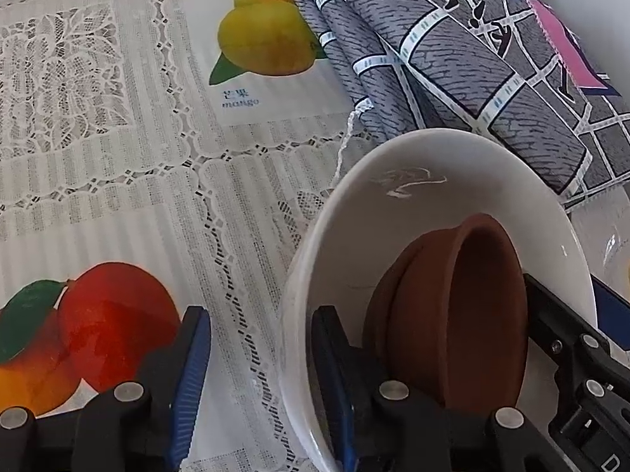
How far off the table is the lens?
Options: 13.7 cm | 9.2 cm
13.7 cm
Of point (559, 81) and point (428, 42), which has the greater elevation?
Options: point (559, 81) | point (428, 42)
point (428, 42)
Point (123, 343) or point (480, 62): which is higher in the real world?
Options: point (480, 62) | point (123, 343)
point (480, 62)
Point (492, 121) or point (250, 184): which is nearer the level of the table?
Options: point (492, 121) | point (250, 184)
point (250, 184)
